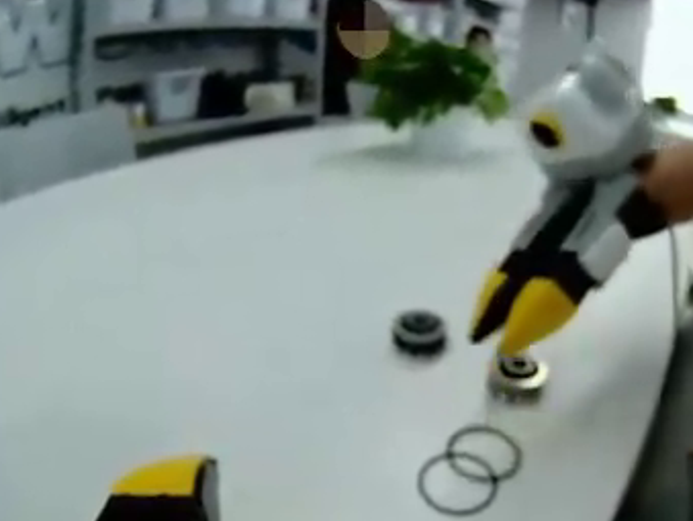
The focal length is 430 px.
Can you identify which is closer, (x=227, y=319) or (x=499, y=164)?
(x=227, y=319)

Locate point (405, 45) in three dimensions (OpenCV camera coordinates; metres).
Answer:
(0.116, -0.490, 0.905)

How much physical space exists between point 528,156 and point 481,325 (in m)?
0.90

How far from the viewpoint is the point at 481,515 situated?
193 mm

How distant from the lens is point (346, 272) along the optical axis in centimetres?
45.6

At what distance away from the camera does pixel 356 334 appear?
35.5cm

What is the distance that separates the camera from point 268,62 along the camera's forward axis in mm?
2830

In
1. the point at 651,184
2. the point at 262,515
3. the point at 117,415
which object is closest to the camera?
the point at 262,515

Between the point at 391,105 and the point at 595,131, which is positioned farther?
the point at 391,105

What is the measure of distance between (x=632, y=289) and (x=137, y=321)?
1.658 ft

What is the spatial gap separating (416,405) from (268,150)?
0.93 metres

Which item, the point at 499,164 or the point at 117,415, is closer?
the point at 117,415

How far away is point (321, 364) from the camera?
0.32 m

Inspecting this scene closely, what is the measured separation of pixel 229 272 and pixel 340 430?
252 millimetres

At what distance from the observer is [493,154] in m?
1.03

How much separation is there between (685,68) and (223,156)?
5065 mm

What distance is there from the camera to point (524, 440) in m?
0.24

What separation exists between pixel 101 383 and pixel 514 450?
30.4 cm

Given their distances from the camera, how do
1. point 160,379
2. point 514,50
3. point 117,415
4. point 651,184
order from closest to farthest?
1. point 651,184
2. point 117,415
3. point 160,379
4. point 514,50

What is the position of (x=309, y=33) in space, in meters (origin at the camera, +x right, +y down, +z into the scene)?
(-0.331, -1.598, 2.815)

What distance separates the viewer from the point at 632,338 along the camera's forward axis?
31.7cm

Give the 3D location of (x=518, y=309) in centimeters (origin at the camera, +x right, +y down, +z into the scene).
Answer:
(9.2, 2.7, 22.1)

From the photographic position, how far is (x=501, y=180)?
792mm
